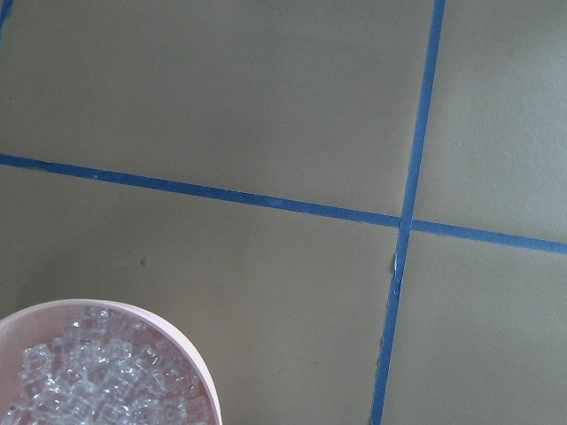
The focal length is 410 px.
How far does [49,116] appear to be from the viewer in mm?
382

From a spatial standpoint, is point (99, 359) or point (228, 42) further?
point (228, 42)

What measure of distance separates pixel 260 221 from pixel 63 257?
18.5 cm

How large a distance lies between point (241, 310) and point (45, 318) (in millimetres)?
157

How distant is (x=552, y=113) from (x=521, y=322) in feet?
0.661

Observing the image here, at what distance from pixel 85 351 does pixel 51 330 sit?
0.103 ft

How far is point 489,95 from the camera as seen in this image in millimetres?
390

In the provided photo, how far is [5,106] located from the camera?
1.252ft

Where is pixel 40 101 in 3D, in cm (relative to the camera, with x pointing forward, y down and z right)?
(38.2, -10.3, -22.9)

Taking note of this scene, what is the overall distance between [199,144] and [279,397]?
24.5cm

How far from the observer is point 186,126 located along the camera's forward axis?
38.4 centimetres

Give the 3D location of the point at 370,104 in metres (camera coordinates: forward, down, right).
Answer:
(0.388, -0.101, 0.081)

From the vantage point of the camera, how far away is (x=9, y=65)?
383 millimetres

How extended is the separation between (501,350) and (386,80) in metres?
0.276

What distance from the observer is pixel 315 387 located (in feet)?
1.240

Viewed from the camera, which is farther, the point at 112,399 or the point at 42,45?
the point at 42,45

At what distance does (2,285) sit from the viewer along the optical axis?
1.233 ft

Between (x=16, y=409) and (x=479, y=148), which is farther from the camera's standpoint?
(x=479, y=148)

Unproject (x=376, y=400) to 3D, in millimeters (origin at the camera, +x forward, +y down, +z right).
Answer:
(379, 176, 85)

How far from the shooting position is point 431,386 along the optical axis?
0.380 m

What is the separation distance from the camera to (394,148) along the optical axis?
387 millimetres
